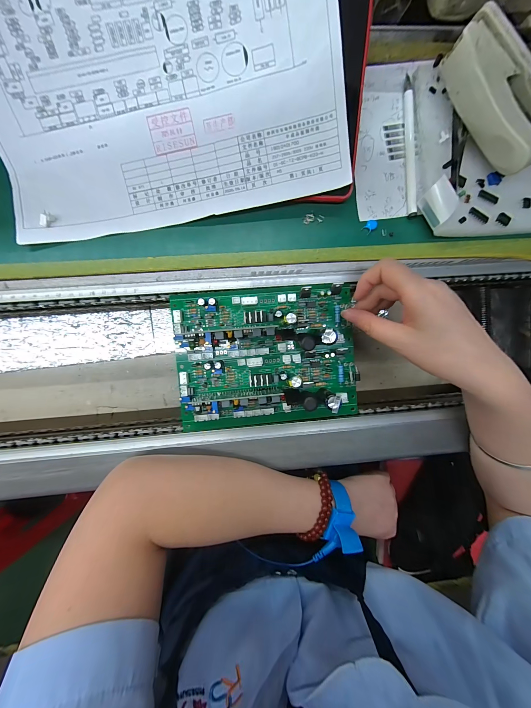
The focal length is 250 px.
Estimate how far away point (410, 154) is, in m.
0.23
